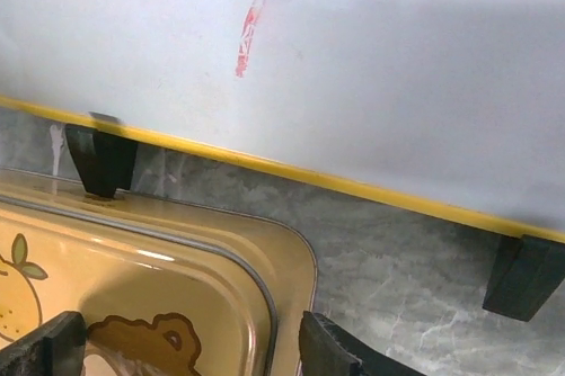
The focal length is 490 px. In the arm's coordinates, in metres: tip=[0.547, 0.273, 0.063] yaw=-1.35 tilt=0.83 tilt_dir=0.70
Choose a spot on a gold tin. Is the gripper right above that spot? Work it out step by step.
Gold tin: pixel (185, 277)
Where the gripper would land: (194, 322)
Error right in the image ≈ 0.007 m
Error up in the image ≈ 0.017 m
Image right, in the arm's axes = (cos(yaw), sin(yaw)) = (cos(-1.35), sin(-1.35)) = (0.219, -0.976)
Image up, in the arm's axes = (-sin(yaw), cos(yaw)) = (0.976, 0.219)
Move = error right * image right + error up * image up = 0.007 * (0.219, -0.976) + 0.017 * (0.976, 0.219) = (0.018, -0.003) m
Goal = tip + move = (0.547, 0.273) + (0.018, -0.003) = (0.565, 0.270) m
Distance to move = sqrt(0.018^2 + (-0.003)^2) = 0.018 m
Lined up (within 0.02 m)? 0.018 < 0.02, so yes
